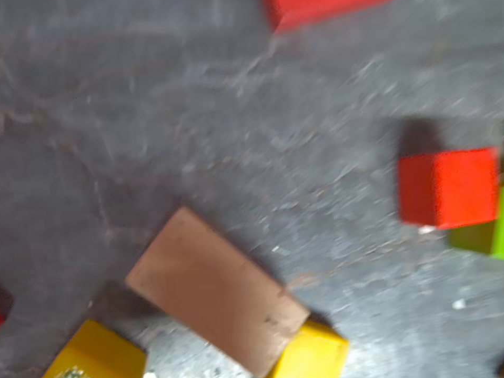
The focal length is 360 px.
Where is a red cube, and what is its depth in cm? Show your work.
Pixel: (449, 180)
Opposite edges: (446, 151), (452, 227)
Apparent span = √((452 − 446)² + (227 − 151)²) = 76 px
Physical span ≈ 2.9 cm
Depth = focal length × physical span / apparent span = 360 × 2.9 / 76 = 13.7 cm
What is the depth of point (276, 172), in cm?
15.5
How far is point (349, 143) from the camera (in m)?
0.162
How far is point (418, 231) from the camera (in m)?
0.174
